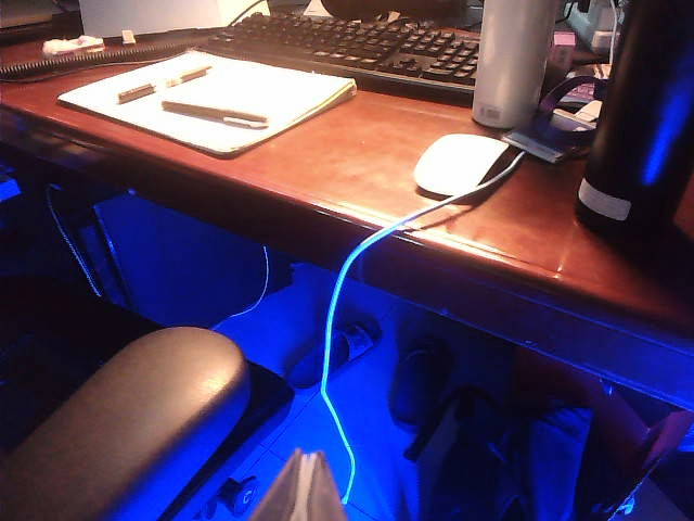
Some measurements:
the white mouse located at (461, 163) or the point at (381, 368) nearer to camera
white mouse located at (461, 163)

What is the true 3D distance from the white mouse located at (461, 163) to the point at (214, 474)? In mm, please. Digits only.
351

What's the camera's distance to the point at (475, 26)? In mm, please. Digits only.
851

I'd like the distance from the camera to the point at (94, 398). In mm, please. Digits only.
313

